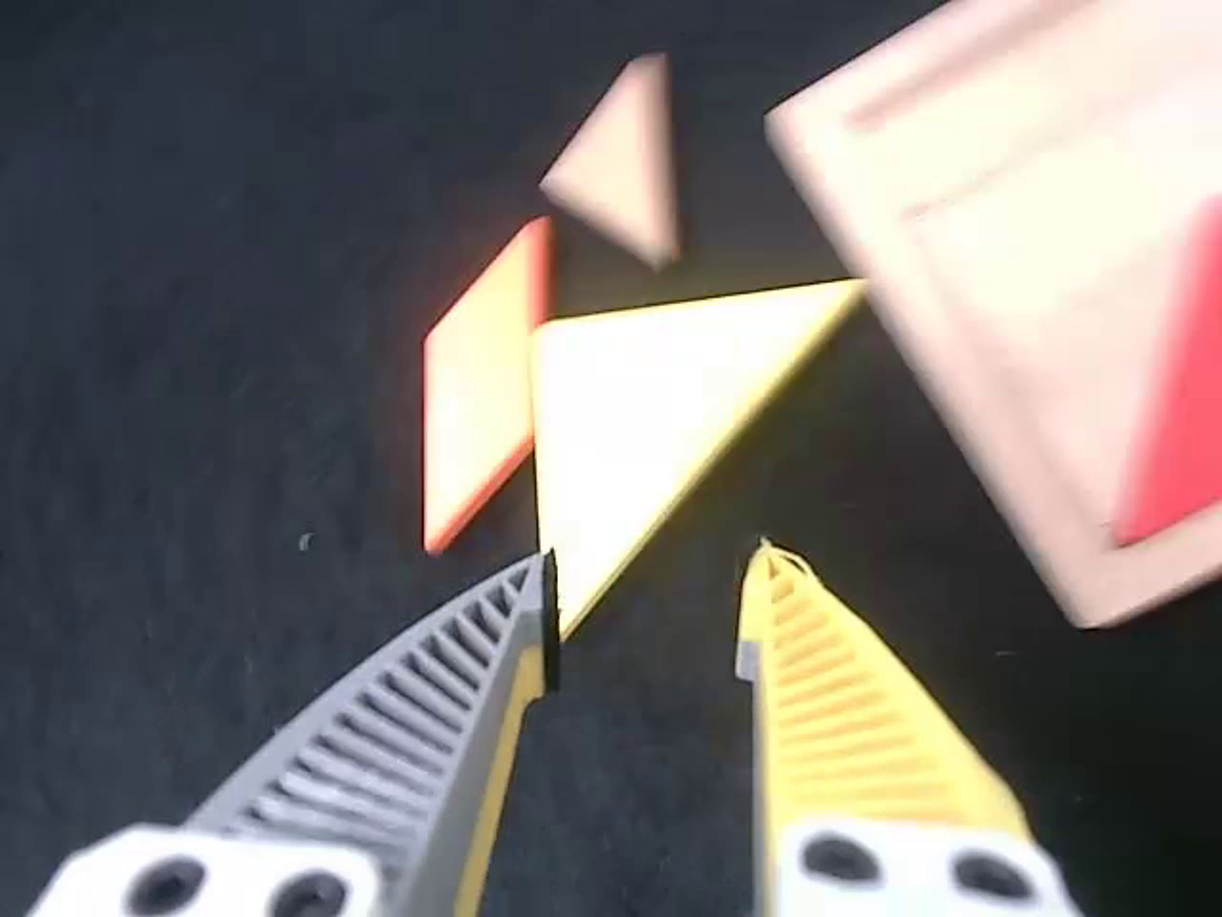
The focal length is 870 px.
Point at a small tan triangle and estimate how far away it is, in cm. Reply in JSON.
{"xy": [613, 176], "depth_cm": 19.9}
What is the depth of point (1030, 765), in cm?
16.0
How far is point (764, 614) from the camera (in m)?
0.11
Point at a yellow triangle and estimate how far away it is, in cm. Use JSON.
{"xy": [646, 392], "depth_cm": 18.3}
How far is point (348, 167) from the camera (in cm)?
21.8
